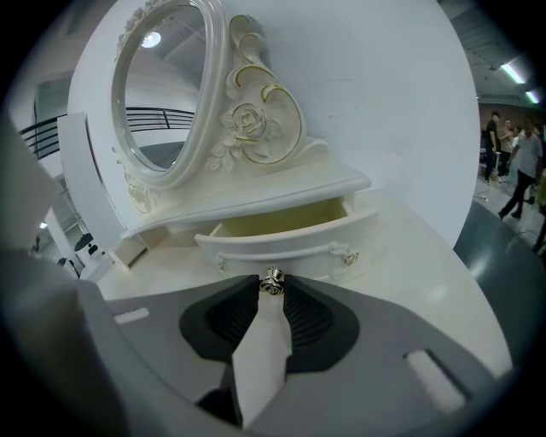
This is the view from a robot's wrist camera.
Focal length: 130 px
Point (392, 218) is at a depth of 6.5 in.
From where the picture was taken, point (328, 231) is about 3.9 in away.
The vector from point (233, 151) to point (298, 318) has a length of 10.7 in.
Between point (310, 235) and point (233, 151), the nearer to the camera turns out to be point (310, 235).
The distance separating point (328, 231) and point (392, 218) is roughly 6.5 in.
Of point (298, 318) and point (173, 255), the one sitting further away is point (173, 255).
